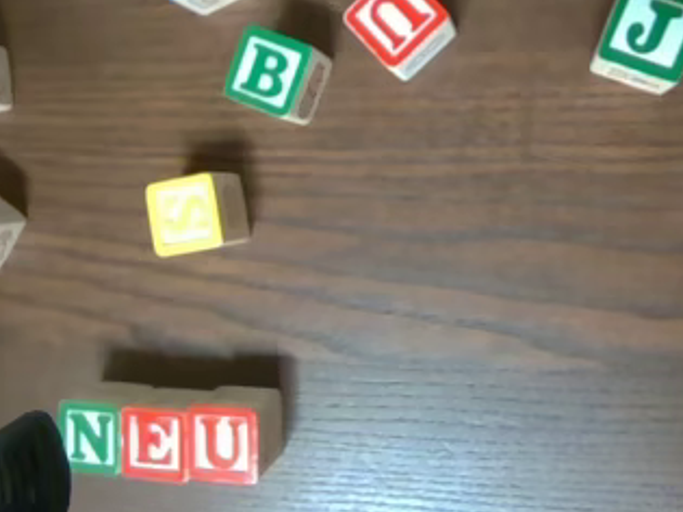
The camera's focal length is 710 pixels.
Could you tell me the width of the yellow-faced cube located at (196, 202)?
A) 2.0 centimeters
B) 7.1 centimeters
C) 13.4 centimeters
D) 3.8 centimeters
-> D) 3.8 centimeters
